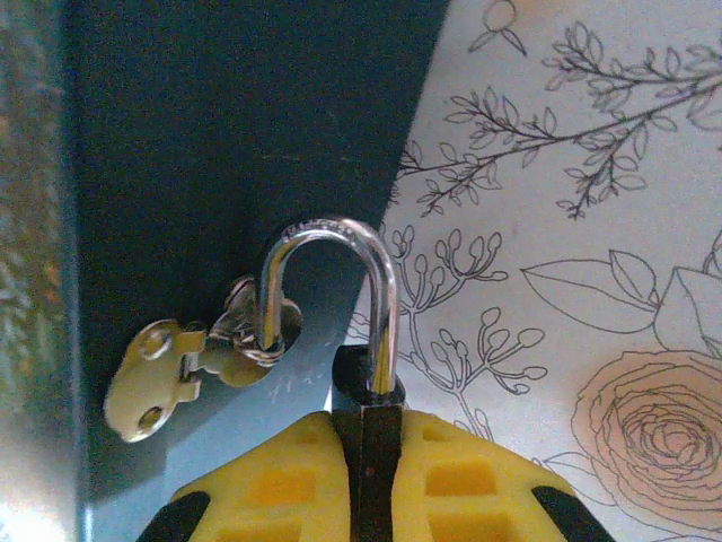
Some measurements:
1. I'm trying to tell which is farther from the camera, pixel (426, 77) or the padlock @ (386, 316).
pixel (426, 77)
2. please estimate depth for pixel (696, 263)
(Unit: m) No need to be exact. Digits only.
0.08
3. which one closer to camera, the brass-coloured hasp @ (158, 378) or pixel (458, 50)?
brass-coloured hasp @ (158, 378)
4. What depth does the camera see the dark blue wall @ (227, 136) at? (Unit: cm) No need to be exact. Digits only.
7
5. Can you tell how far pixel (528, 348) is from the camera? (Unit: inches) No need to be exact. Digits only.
4
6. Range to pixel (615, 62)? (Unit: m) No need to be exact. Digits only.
0.08
